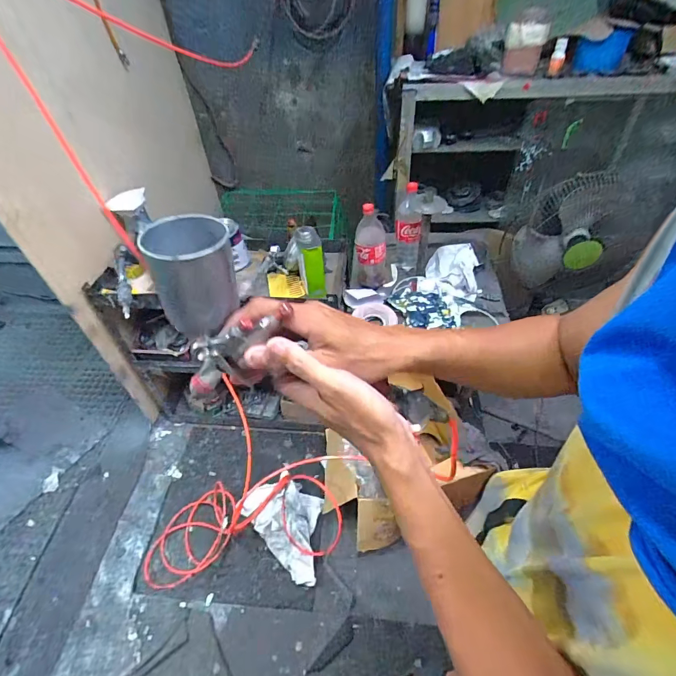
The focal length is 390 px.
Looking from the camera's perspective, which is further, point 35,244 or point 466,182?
point 466,182

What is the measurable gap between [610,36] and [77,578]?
2.346 m

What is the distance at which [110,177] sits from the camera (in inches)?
63.07

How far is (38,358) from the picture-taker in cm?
183.0

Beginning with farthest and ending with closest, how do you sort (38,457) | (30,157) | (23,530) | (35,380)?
(35,380), (38,457), (23,530), (30,157)

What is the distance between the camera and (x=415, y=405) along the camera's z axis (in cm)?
41.2

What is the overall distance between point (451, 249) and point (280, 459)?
3.220 ft

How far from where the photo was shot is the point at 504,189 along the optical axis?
1.526 metres

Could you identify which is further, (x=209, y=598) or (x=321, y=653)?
(x=209, y=598)

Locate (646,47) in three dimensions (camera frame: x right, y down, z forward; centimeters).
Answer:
(92.2, -86.8, 115.4)

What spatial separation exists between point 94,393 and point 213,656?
1.179 m

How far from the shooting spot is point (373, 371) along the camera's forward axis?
0.335m

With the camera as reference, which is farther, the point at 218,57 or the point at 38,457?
the point at 38,457

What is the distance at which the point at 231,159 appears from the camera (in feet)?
6.646

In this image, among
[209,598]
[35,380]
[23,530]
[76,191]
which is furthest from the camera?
[35,380]

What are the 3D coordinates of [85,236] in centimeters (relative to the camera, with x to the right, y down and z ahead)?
(-73.3, -29.5, 112.0)

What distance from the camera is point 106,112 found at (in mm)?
1416

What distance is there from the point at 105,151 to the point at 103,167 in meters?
0.069

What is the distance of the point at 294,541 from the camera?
1241 mm

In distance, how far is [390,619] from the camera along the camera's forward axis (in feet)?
3.658

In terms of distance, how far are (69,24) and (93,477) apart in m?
1.478

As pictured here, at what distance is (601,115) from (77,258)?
64.68 inches

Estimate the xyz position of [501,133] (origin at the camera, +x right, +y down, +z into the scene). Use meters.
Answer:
(0.561, -0.700, 1.322)
